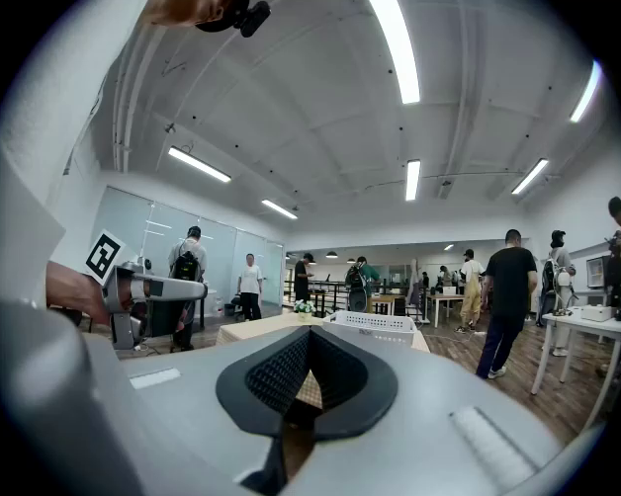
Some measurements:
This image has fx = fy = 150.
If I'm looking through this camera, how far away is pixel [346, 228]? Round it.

458 cm

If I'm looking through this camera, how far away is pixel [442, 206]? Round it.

318 cm

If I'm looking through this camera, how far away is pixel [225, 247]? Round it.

358 cm

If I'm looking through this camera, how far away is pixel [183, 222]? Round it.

274 cm

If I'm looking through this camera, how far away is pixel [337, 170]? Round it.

336 cm

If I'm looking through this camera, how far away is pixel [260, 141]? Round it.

258 cm

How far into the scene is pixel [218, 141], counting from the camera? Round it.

239 cm

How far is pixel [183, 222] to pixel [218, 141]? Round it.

189 cm

